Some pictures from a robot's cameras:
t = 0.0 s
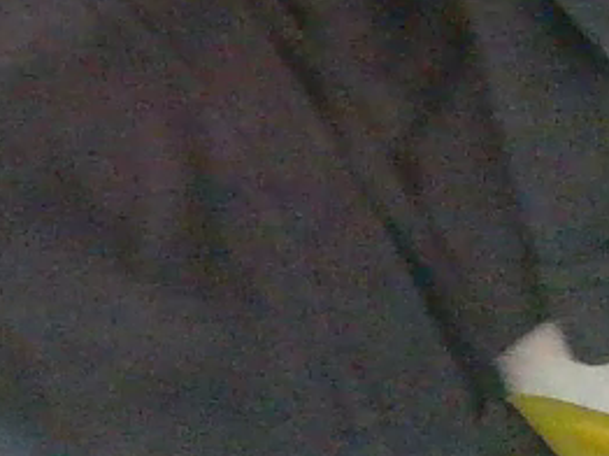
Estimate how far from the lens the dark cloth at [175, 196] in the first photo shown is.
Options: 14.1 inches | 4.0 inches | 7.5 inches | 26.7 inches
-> 7.5 inches
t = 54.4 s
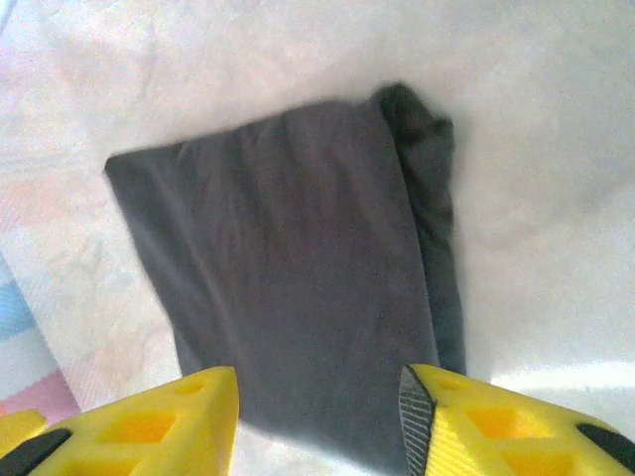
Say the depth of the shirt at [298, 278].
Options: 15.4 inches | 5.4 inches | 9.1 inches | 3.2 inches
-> 9.1 inches
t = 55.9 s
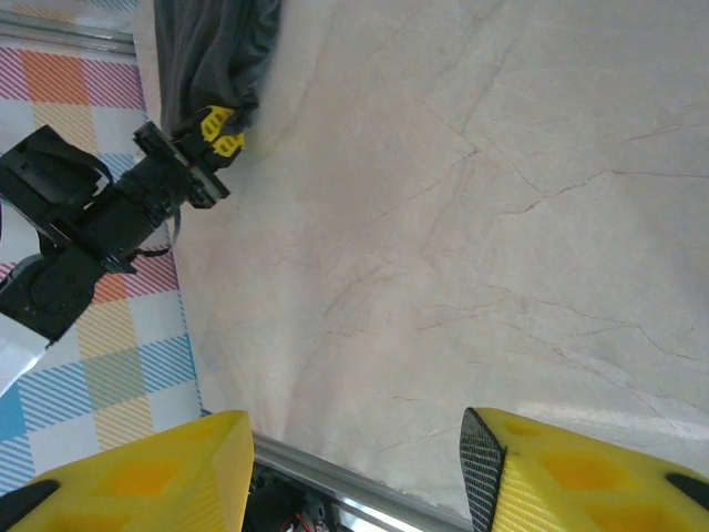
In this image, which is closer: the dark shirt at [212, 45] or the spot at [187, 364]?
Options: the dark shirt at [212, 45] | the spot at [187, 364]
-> the dark shirt at [212, 45]
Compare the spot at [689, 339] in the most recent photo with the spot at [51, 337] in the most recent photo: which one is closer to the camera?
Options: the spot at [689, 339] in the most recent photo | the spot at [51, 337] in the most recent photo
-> the spot at [689, 339] in the most recent photo
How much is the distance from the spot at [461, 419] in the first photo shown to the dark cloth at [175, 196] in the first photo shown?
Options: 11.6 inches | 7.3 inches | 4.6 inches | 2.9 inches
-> 2.9 inches
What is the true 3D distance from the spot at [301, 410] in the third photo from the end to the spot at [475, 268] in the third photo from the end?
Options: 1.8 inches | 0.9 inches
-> 1.8 inches
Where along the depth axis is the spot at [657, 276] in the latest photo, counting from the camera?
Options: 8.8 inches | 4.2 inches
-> 8.8 inches
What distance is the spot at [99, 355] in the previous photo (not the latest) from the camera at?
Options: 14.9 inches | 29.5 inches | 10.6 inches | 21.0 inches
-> 21.0 inches
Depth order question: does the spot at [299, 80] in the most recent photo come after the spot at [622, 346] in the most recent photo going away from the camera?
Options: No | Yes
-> Yes
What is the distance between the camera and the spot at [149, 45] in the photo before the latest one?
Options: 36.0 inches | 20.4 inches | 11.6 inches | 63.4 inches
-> 11.6 inches
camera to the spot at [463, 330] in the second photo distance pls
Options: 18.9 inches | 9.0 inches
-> 9.0 inches
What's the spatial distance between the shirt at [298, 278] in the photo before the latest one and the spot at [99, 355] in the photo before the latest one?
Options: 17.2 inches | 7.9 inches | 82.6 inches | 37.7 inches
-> 17.2 inches
